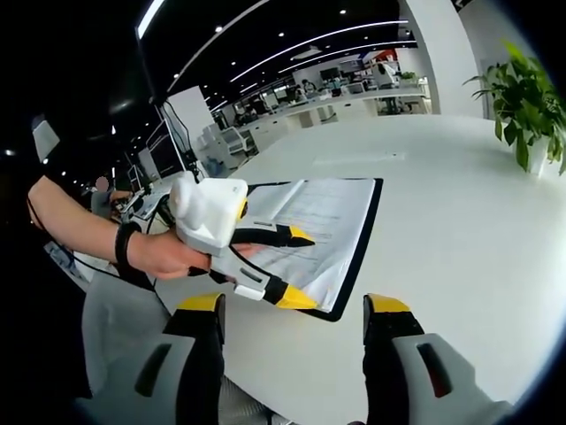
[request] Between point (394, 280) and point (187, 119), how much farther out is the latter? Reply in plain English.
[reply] Along the viewing axis, point (187, 119) lies beyond point (394, 280) by 3359 mm.
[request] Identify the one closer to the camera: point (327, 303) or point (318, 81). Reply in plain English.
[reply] Of the two, point (327, 303) and point (318, 81), the one nearest the camera is point (327, 303).
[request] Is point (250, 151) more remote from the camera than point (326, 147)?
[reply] yes
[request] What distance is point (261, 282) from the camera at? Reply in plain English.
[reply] Measured from the camera, point (261, 282) is 192 mm away.
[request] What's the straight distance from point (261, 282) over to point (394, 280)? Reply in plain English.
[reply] The Euclidean distance from point (261, 282) to point (394, 280) measures 163 mm.
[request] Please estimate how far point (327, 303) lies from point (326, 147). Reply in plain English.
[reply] Going straight from point (327, 303) to point (326, 147) covers 602 mm.
